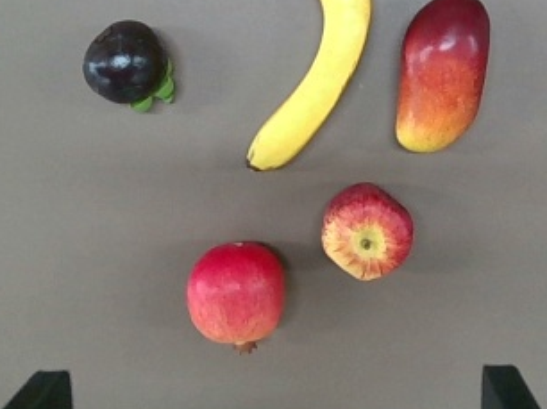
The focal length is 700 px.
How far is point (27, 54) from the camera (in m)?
0.55
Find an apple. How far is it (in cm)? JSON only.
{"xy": [367, 233], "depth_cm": 50.8}
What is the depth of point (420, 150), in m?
0.52
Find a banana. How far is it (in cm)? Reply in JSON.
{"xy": [326, 52], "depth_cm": 51.5}
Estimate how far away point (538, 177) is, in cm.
55.7
